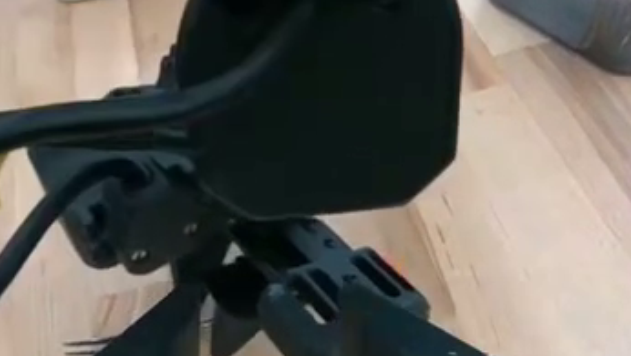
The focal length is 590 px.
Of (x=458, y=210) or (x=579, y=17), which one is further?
(x=579, y=17)

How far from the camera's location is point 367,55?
12.2 centimetres

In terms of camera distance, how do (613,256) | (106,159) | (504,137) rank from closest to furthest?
(106,159) < (613,256) < (504,137)

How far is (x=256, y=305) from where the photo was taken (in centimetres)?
21.6

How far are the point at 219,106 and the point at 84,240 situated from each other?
0.283 ft

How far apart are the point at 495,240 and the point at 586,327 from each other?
0.192 ft

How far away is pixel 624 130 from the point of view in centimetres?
36.8

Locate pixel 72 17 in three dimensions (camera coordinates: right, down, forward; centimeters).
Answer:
(-19.5, -12.9, 45.3)

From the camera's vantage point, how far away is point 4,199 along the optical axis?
34.9cm

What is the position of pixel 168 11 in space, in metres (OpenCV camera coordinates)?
(-0.114, -0.128, 0.450)

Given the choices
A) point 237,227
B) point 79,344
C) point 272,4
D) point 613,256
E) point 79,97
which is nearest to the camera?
point 272,4

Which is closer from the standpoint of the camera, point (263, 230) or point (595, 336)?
point (263, 230)

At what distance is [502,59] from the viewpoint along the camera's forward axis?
0.406 m

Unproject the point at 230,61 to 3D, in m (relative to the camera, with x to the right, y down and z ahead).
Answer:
(-0.018, -0.024, 0.120)

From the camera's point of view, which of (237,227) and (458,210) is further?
(458,210)

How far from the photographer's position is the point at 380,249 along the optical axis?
32.4 cm

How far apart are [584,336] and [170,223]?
8.34 inches

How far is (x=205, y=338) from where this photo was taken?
11.53 inches

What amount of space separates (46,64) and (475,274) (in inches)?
12.99

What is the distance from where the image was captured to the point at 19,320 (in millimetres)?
301

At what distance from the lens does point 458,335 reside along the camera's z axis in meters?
0.296

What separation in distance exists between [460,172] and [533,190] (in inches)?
1.53

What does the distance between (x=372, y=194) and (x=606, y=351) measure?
0.211 meters
